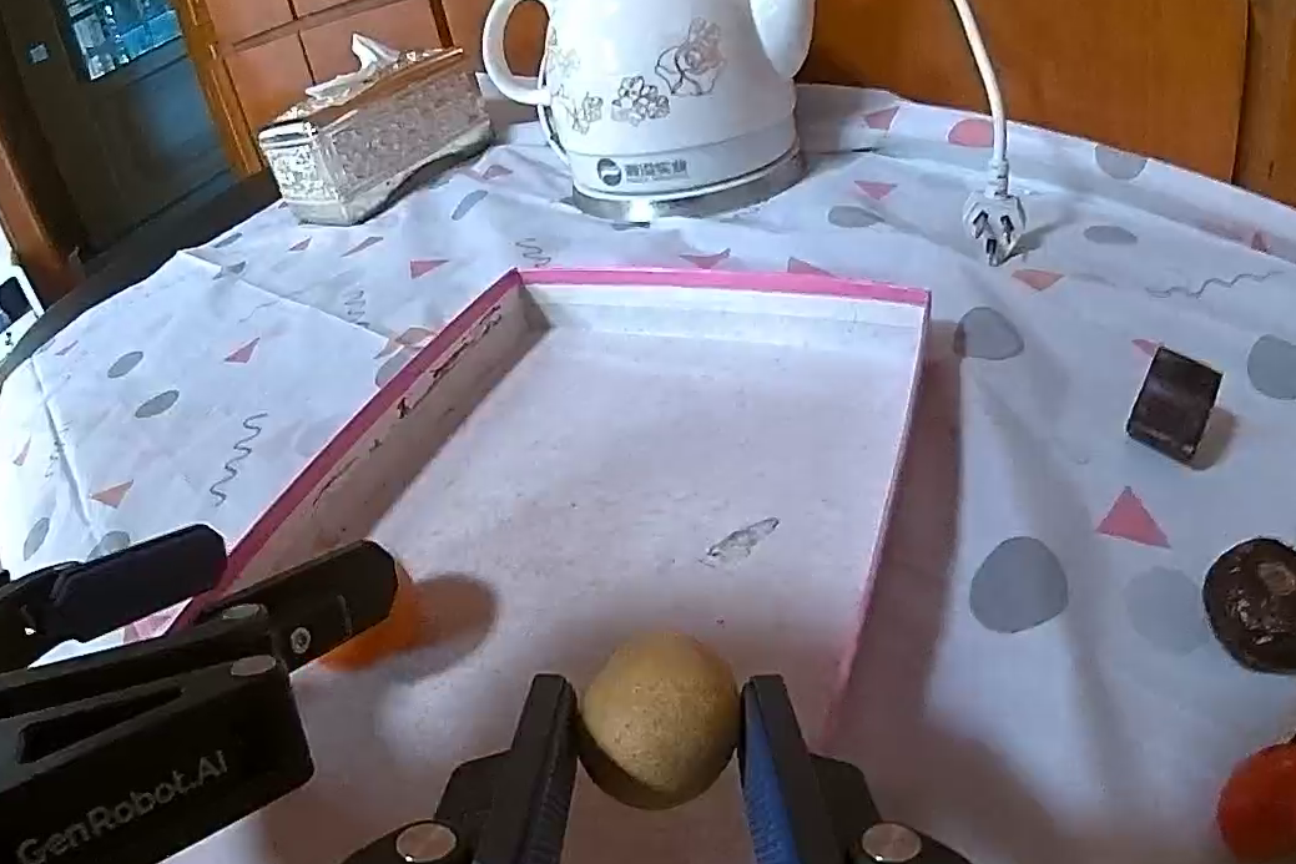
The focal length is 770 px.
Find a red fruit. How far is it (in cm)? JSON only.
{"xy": [1275, 803], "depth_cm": 12.3}
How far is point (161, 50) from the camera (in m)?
3.067
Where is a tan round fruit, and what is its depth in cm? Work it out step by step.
Position in the image: (659, 733)
Endpoints: (579, 721), (740, 721)
Size in pixels = 740 - 579 = 161 px
Real size ≈ 2.4 cm
Depth = focal length · real size / size in pixels = 770 · 2.4 / 161 = 11.5 cm
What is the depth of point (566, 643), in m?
0.213
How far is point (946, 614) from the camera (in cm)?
19.8
